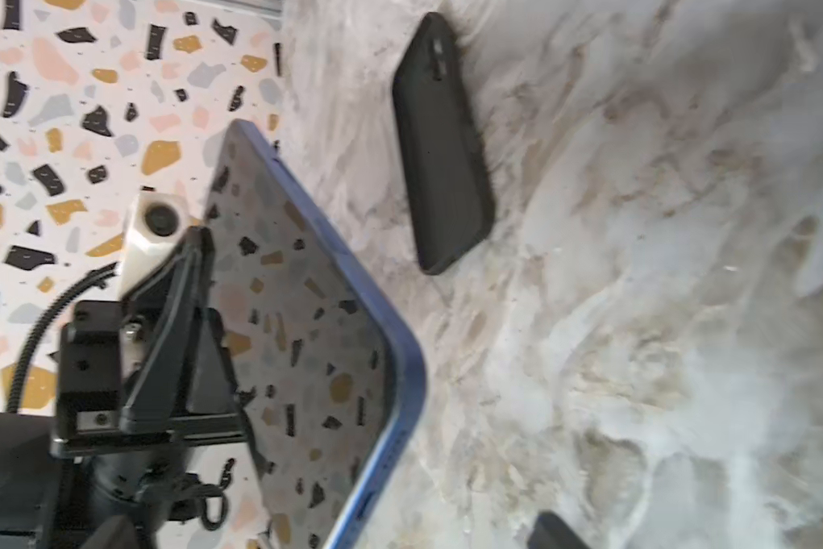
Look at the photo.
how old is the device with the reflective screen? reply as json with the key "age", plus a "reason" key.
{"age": null, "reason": "can't tell the device's age from the photo"}
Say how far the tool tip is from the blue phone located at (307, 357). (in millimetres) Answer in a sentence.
I'd put it at 52 mm.
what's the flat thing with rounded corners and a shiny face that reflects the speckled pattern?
it looks like a tablet.
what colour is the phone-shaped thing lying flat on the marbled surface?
black or very dark grey
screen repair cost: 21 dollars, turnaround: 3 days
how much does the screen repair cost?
21 dollars
